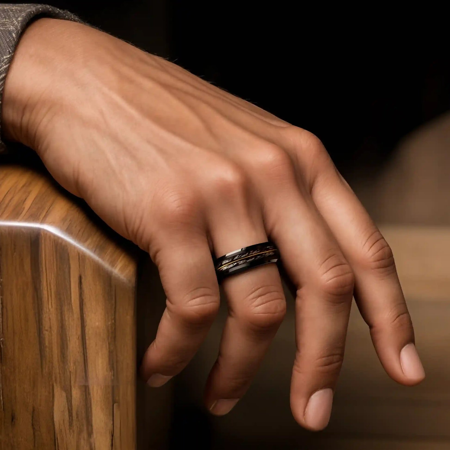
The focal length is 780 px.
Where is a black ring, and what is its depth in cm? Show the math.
Position in the image: (245, 259)
Edge pixels: (215, 269), (277, 249)
Apparent size = sqrt((277 - 215)**2 + (269 - 249)**2) = 65 px
Actual size ~ 2.1 cm
Depth = focal length * actual size / apparent size = 780 * 2.1 / 65 = 25.2 cm
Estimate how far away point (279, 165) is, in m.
0.269
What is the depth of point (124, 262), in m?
0.249
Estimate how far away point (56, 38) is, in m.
0.293
